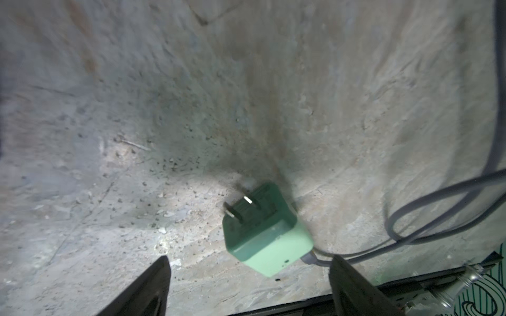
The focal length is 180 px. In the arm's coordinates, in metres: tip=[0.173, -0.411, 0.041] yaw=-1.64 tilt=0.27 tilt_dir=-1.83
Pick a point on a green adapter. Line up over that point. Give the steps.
Green adapter: pixel (267, 230)
Where the gripper would land: (248, 256)
Gap right in the picture ≈ 0.010 m
Gap up in the picture ≈ 0.016 m
Picture right, in the arm's axes = (cos(yaw), sin(yaw)) = (cos(-1.64), sin(-1.64)) = (-0.069, -0.998)
Picture up, in the arm's axes = (-sin(yaw), cos(yaw)) = (0.998, -0.069)
Move = gap right * picture right + gap up * picture up = 0.010 * (-0.069, -0.998) + 0.016 * (0.998, -0.069) = (0.015, -0.011) m
Goal = tip + move = (0.173, -0.411) + (0.015, -0.011) = (0.188, -0.422) m
Distance to move = sqrt(0.015^2 + (-0.011)^2) = 0.019 m
Lined up before moving (within 0.02 m)? 0.019 < 0.02, so yes
